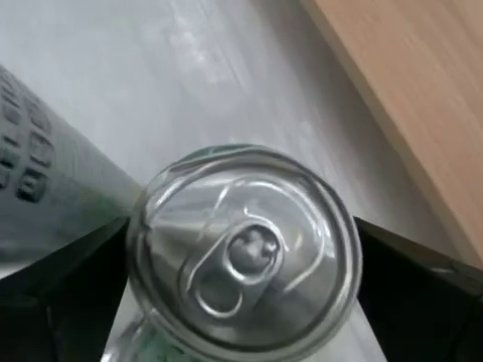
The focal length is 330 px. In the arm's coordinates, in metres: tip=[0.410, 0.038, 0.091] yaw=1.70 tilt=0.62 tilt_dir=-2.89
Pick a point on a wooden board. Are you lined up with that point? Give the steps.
Wooden board: at (433, 53)
Going straight down, the gripper lands at: (239, 236)
Offset right in the picture: about 0.107 m
Offset up in the picture: about 0.101 m
Picture right, in the arm's axes = (cos(yaw), sin(yaw)) = (cos(1.70), sin(1.70)) = (-0.129, 0.992)
Picture up, in the arm's axes = (-sin(yaw), cos(yaw)) = (-0.992, -0.129)
Move = offset right * picture right + offset up * picture up = 0.107 * (-0.129, 0.992) + 0.101 * (-0.992, -0.129) = (-0.114, 0.093) m
Target = tip + move = (0.410, 0.038) + (-0.114, 0.093) = (0.296, 0.131) m
Length of the move = sqrt((-0.114)^2 + 0.093^2) = 0.147 m
Lined up (within 0.02 m)? 0.147 >= 0.02, so no
